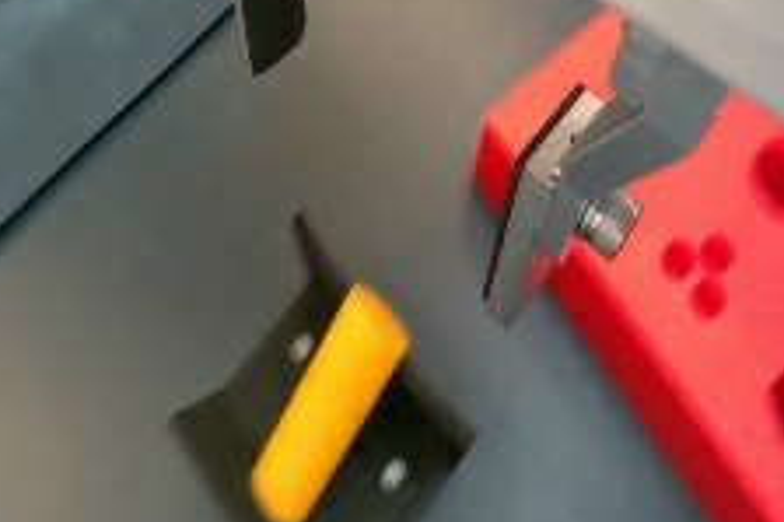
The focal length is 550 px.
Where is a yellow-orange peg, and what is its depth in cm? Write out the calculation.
Pixel: (365, 341)
Edges: (296, 394), (358, 428)
Apparent size = sqrt((358 - 296)^2 + (428 - 394)^2) = 71 px
Real size ≈ 3.3 cm
Distance = focal length * real size / apparent size = 550 * 3.3 / 71 = 25.6 cm
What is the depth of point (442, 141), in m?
0.371
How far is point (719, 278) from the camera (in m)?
0.281
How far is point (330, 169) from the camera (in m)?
0.369
